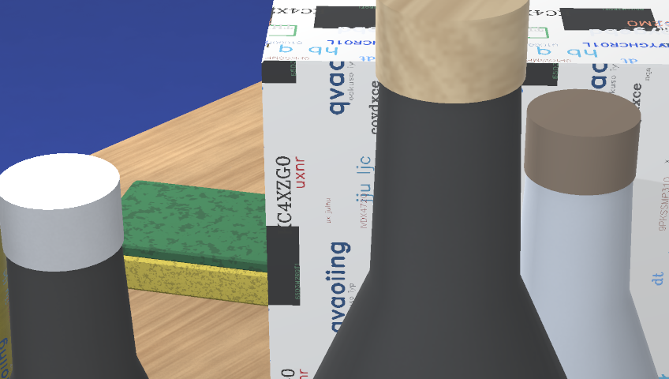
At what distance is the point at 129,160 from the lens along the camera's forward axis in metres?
0.932

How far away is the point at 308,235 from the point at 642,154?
0.374 ft

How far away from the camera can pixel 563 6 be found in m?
0.571

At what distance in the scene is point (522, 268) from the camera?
45.5 cm

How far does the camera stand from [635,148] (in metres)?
0.436

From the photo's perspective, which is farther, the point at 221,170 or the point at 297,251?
the point at 221,170

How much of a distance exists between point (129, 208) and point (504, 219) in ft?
1.682

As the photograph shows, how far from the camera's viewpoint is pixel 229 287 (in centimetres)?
79.1

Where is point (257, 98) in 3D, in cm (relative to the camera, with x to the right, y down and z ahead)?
(-4.7, -5.5, 100.6)

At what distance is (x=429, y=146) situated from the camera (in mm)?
323

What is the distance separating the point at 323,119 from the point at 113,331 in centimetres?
14.6

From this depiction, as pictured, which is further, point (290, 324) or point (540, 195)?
point (290, 324)

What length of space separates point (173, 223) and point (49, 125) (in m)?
1.791

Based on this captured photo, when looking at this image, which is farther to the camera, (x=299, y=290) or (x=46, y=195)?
(x=299, y=290)

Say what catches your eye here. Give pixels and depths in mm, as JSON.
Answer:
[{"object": "sponge", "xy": [196, 242], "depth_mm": 797}]

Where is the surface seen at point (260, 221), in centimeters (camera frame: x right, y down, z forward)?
(-3.6, 1.6, 81.5)

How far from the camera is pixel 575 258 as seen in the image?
1.451 feet

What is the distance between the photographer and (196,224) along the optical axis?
813 millimetres
